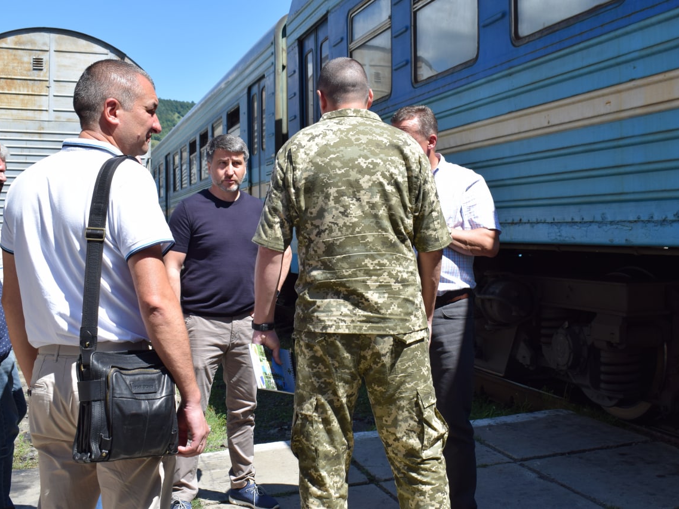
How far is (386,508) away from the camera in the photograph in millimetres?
3438

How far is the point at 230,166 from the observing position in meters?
3.70

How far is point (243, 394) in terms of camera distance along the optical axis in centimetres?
359

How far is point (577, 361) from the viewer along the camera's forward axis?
4857 millimetres

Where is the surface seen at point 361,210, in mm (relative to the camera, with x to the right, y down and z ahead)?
(71, -141, 2327)

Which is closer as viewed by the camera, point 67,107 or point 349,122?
point 349,122

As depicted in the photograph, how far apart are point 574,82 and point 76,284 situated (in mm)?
2850

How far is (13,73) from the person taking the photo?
33.6 ft

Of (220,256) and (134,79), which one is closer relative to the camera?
(134,79)

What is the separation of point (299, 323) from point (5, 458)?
5.66 feet

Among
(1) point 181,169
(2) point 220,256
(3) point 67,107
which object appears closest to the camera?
(2) point 220,256

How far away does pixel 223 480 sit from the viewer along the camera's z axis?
3.82m

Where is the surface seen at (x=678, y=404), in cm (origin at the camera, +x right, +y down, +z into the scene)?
(211, 94, 450)

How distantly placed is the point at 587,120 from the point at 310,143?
6.38 ft

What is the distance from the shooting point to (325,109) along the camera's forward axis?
2570mm

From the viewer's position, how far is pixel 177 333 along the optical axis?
1.96 m

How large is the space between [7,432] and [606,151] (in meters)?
3.12

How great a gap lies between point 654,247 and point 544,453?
4.44ft

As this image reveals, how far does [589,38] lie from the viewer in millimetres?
3672

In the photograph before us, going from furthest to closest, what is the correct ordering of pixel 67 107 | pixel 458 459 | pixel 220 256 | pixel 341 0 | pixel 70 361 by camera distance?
pixel 67 107 → pixel 341 0 → pixel 220 256 → pixel 458 459 → pixel 70 361

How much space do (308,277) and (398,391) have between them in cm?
47

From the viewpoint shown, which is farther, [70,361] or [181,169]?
[181,169]

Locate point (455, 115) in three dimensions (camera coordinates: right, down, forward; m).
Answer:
(0.78, -0.93, 4.88)
